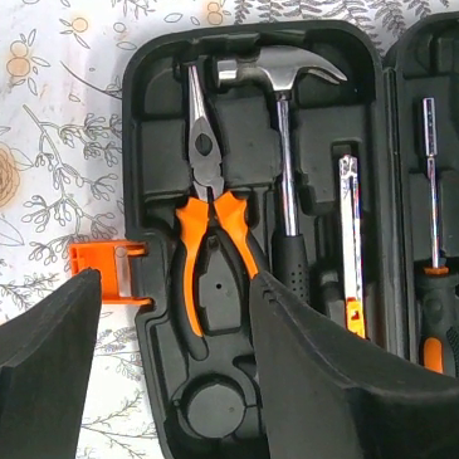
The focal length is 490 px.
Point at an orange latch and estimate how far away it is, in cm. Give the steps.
Pixel: (108, 257)
Edges: (108, 242), (112, 303)
Size in pixels = √((112 - 108)² + (303 - 242)²) = 61 px
Real size ≈ 3.5 cm
Distance from the camera = focal length · real size / size in pixels = 490 · 3.5 / 61 = 28.1 cm
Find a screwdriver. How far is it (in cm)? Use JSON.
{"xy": [443, 348], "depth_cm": 28.6}
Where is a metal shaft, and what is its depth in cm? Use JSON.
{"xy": [287, 179], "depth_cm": 27.4}
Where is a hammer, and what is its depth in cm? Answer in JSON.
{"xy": [276, 68], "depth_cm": 26.7}
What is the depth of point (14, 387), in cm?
7.5
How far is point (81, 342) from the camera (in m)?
0.124
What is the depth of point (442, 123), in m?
0.288
